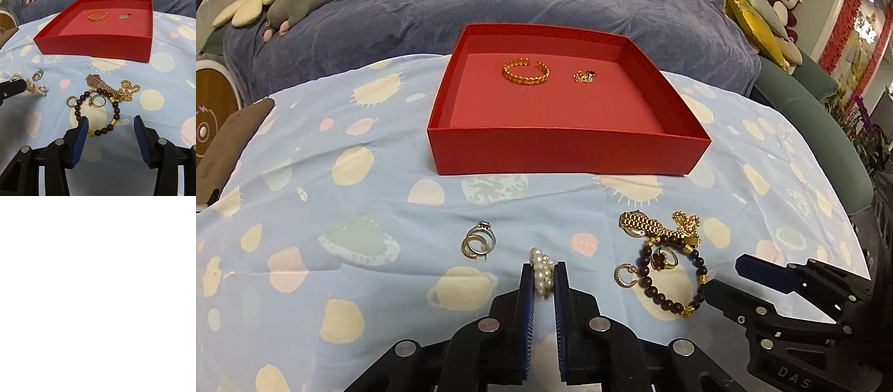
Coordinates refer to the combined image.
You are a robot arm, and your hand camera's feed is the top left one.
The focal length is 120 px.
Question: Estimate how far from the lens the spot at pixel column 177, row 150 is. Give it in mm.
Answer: 62mm

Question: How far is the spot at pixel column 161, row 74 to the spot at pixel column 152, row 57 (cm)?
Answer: 4.0cm

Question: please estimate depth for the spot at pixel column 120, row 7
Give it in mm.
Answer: 298mm

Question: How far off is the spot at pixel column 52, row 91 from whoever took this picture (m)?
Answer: 0.196m

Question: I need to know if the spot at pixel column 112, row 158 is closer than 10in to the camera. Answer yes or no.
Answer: yes

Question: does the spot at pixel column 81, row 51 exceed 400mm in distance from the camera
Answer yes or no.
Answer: no

